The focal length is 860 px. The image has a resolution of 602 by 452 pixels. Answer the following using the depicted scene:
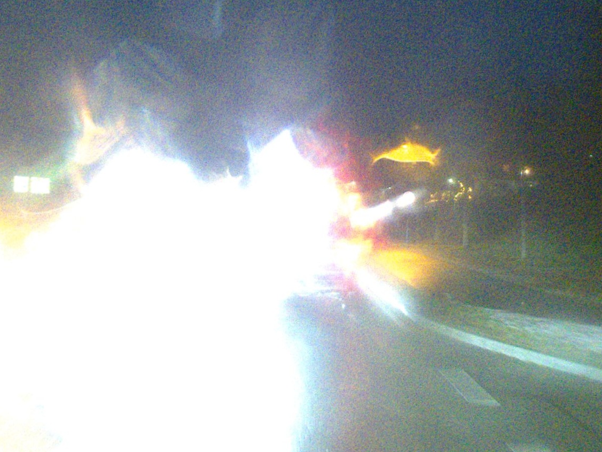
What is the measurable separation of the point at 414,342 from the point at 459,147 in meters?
32.4

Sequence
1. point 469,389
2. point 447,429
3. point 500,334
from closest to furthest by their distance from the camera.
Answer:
1. point 447,429
2. point 469,389
3. point 500,334

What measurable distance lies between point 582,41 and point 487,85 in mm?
25000

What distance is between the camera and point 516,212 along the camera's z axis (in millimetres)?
29869

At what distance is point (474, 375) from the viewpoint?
860 centimetres

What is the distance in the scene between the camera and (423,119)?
146 feet

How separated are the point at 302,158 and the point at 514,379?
5588mm

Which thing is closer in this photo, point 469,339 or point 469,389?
point 469,389

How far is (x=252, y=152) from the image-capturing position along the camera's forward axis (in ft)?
42.3

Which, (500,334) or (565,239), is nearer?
(500,334)

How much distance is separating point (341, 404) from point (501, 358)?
3130 millimetres

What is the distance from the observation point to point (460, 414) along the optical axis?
6.85 metres

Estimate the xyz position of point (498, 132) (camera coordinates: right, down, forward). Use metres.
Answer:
(6.84, -3.09, 29.64)

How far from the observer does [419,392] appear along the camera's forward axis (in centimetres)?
792

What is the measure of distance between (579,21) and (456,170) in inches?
1002

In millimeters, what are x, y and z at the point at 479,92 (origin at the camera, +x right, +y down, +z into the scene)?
(8736, -6214, 41850)

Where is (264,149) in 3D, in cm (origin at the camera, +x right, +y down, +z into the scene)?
(-55, -109, 1291)

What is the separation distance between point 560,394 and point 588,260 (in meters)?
20.6

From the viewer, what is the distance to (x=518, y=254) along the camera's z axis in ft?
112

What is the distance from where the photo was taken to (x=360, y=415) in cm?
689

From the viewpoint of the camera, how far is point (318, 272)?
12.9 meters

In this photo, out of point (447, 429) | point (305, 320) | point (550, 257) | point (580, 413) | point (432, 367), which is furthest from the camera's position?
point (550, 257)
